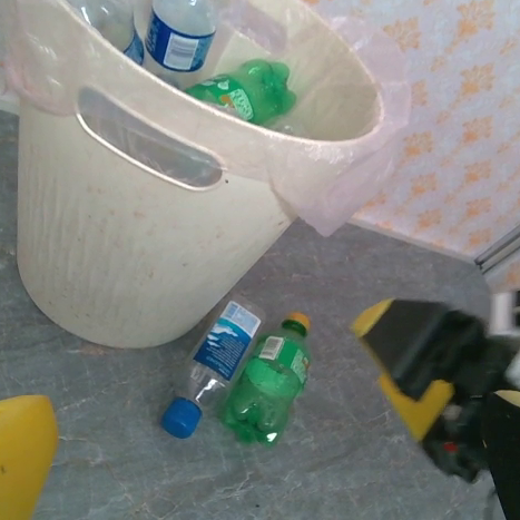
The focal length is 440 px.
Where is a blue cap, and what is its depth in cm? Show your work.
Location: (180, 419)
Endpoints: (171, 433), (192, 402)
Apparent size = √((192 − 171)² + (433 − 402)²) = 37 px
Physical size ≈ 3.2 cm
Distance from the camera = focal length × physical size ÷ apparent size = 440 × 3.2 ÷ 37 = 38.1 cm
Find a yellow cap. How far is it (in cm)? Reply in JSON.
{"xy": [294, 316], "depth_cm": 51.4}
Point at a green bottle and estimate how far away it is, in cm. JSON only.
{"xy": [255, 90], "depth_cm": 38.0}
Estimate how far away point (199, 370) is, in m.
0.407
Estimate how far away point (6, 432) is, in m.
0.076
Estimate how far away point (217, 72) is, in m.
0.455
